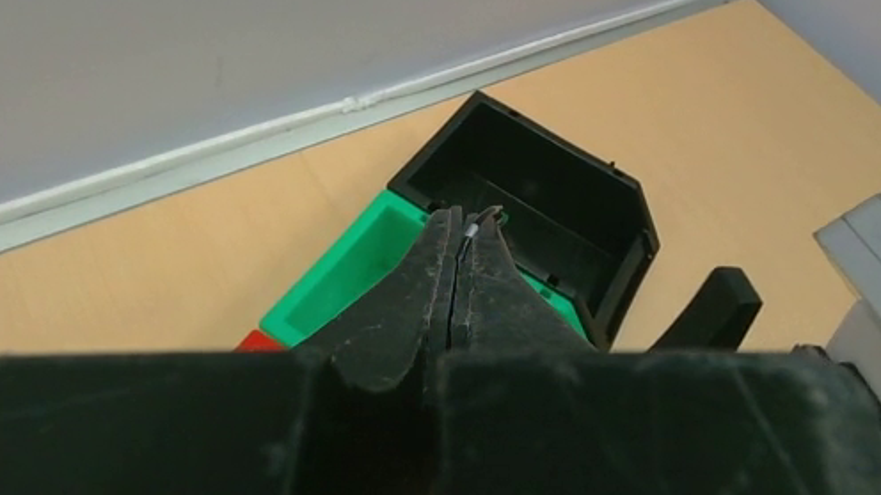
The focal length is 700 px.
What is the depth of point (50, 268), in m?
0.444
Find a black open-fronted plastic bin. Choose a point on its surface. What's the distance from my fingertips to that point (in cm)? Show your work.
Where the fingertips would meet: at (464, 226), depth ~ 14.9 cm
Black open-fronted plastic bin: at (579, 229), depth ~ 55.1 cm
Forward = object depth - fingertip depth = 55.1 - 14.9 = 40.2 cm
Right of the fingertips ~ 7.5 cm
Down from the fingertips ~ 4.7 cm
Distance = sqrt(forward**2 + right**2 + down**2) = sqrt(40.2**2 + 7.5**2 + 4.7**2) = 41.2 cm
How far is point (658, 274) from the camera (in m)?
0.554
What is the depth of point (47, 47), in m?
0.399
